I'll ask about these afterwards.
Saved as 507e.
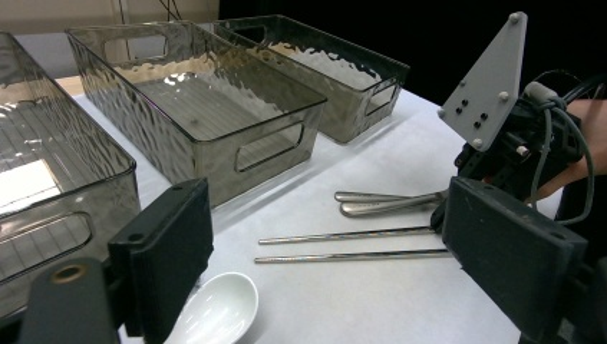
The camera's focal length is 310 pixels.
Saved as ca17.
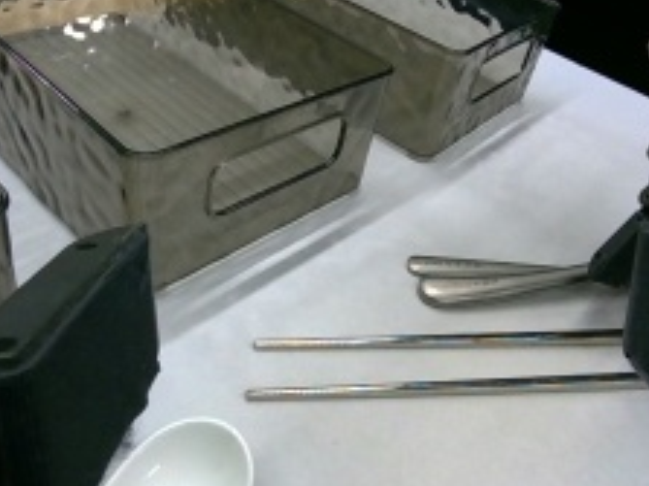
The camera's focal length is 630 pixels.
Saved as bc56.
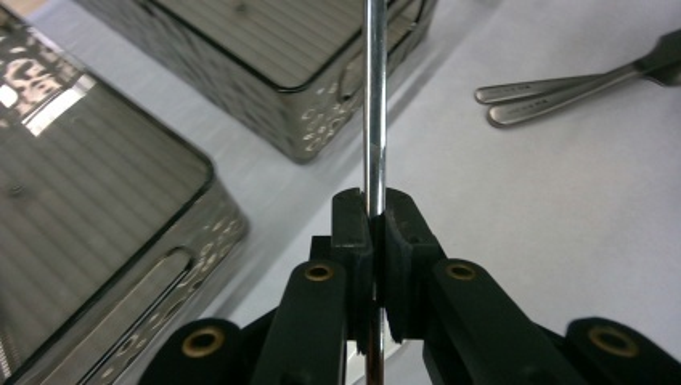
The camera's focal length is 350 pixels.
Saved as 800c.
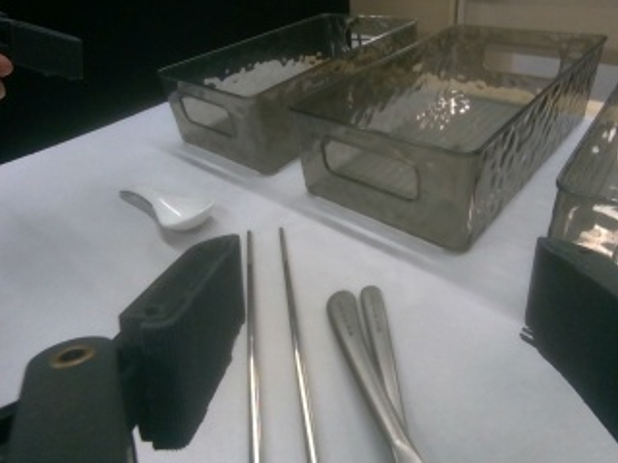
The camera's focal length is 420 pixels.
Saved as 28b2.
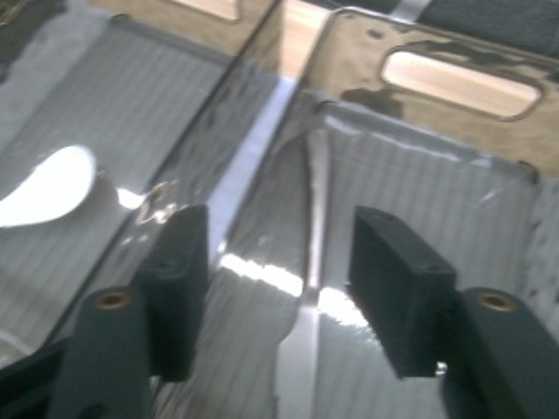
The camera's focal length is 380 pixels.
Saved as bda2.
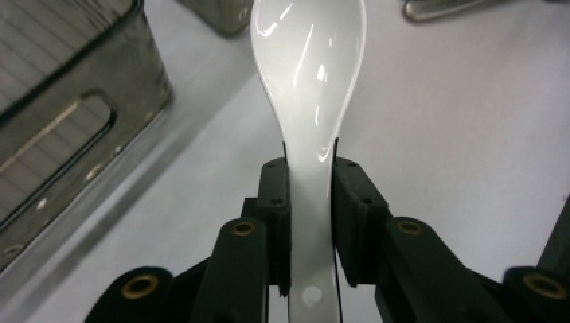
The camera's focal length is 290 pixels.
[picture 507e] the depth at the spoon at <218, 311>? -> Estimated at 21.0 cm.
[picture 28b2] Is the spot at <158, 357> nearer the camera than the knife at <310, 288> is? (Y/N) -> Y
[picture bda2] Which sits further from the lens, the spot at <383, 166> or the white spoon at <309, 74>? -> That would be the spot at <383, 166>.
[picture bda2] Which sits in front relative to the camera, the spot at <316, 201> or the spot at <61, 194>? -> The spot at <316, 201>, I think.
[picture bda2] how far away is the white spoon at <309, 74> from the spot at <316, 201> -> 3.8 cm
